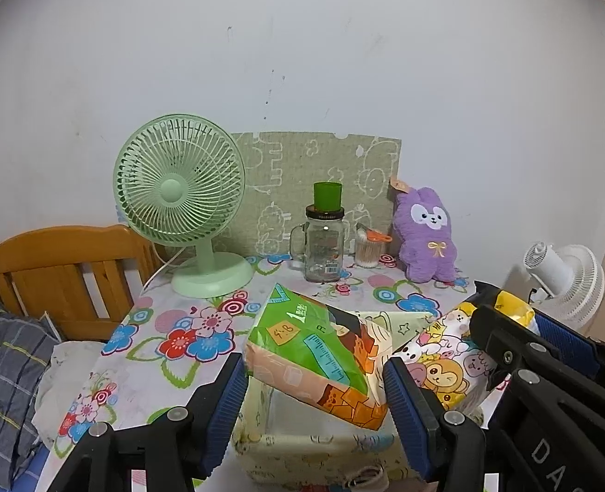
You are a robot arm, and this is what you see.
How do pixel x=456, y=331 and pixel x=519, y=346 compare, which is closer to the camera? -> Pixel x=519, y=346.
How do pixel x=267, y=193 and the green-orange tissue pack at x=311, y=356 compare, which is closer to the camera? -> The green-orange tissue pack at x=311, y=356.
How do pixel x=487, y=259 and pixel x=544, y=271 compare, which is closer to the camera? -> Pixel x=544, y=271.
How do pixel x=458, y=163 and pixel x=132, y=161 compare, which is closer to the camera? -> Pixel x=132, y=161.
